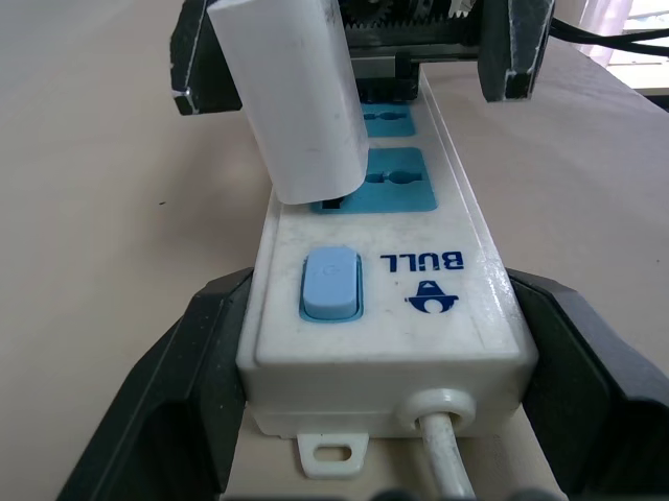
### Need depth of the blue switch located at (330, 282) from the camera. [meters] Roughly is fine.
0.09 m

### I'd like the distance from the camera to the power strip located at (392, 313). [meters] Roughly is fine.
0.08 m

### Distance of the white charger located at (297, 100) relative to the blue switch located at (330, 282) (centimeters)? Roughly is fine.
4 cm

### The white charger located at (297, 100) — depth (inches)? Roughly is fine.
3 in

